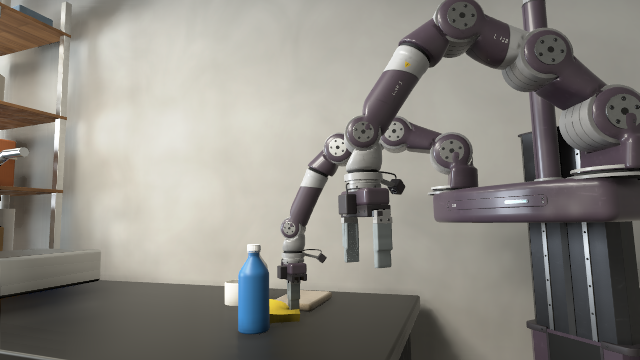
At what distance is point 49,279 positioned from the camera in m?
1.341

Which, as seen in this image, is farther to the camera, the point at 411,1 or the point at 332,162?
the point at 411,1

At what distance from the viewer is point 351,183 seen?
0.669 meters

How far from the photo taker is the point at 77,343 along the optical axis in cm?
89.7

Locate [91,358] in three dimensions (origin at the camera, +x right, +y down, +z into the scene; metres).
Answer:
(-0.484, 0.378, 0.795)

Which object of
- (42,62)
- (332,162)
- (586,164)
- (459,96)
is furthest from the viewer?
(42,62)

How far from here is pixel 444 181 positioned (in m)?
1.415

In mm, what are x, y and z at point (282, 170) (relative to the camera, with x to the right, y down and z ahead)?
(-165, -42, 1654)

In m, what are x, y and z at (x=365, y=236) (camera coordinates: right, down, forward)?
(0.182, 0.226, 1.500)

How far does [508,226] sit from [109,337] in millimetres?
1274

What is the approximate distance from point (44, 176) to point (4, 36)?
0.791 m

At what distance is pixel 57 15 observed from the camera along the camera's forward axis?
2271 mm

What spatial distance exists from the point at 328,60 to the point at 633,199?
4.032 ft

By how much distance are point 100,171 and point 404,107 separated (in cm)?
163.4

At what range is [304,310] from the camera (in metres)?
1.153

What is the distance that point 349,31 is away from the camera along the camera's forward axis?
160.3 centimetres

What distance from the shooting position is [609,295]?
0.812 m

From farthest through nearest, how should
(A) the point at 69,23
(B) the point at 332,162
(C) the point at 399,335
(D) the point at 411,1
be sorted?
(A) the point at 69,23, (D) the point at 411,1, (B) the point at 332,162, (C) the point at 399,335

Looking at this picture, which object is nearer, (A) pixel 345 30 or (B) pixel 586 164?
(B) pixel 586 164

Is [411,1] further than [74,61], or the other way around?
[74,61]

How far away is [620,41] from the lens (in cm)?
126.1

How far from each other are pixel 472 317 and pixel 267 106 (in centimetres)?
119.6

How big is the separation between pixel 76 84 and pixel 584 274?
2.508 m
